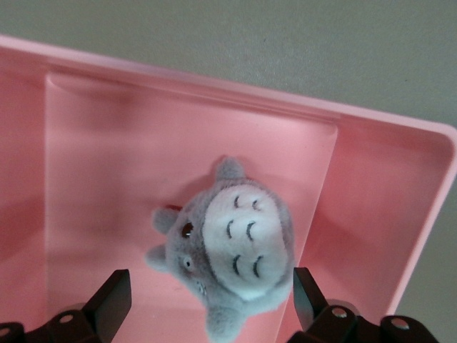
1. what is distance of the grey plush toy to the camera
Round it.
Roughly 16 centimeters
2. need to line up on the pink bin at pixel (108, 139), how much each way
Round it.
Left by 8 centimeters and up by 8 centimeters
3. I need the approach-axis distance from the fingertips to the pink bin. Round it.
Roughly 5 centimeters
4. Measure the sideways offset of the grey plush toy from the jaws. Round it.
Right by 1 centimeter
